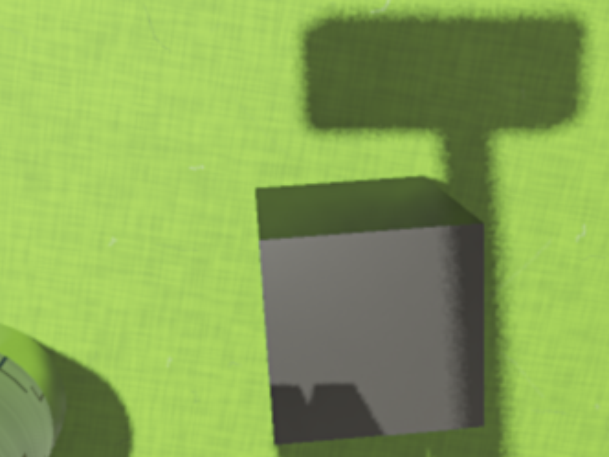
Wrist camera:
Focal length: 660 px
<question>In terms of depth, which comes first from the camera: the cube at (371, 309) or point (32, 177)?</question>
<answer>the cube at (371, 309)</answer>
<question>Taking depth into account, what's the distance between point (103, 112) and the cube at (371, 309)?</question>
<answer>approx. 95 millimetres</answer>
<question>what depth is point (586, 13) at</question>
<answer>approx. 191 millimetres</answer>
